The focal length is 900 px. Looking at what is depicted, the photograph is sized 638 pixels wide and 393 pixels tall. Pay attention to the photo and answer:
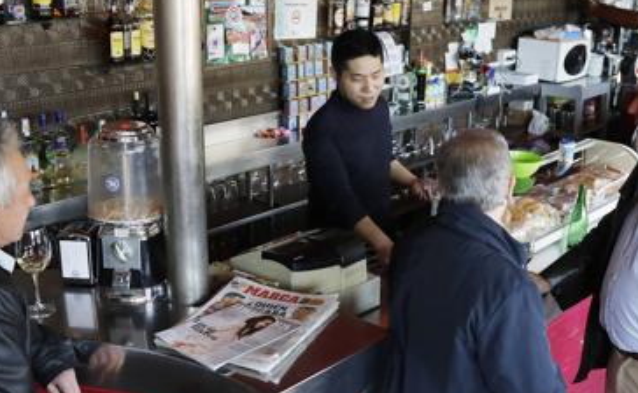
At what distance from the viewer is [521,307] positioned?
2041mm

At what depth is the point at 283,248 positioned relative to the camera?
111 inches

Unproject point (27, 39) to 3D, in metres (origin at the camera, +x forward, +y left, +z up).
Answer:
(4.47, 1.42, 0.76)

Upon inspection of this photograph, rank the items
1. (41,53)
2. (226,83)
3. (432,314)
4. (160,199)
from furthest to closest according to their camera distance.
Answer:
(226,83) > (41,53) > (160,199) > (432,314)

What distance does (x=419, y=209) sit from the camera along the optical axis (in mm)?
4992

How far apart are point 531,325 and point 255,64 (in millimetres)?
3909

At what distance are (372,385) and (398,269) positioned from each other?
0.42 metres

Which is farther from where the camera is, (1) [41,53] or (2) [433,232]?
(1) [41,53]

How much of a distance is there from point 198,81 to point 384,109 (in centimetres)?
131

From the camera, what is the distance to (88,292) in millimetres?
2756

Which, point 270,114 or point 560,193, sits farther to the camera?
point 270,114

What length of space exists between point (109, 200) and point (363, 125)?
119cm

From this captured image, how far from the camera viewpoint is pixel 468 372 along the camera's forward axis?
213cm

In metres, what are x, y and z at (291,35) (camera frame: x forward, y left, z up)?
(5.87, 0.17, 1.04)

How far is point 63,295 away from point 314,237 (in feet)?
2.60

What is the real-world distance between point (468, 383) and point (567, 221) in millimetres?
1503

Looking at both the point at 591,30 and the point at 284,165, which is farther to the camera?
the point at 591,30

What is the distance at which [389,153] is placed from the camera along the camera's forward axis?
3.80 m

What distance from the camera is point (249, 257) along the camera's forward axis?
9.44ft

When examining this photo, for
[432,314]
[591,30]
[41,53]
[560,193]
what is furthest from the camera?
[591,30]

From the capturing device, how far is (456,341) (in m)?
2.10

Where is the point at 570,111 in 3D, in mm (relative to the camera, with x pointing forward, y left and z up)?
(7118, -2023, 684)

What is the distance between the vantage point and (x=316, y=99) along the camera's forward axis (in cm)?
601
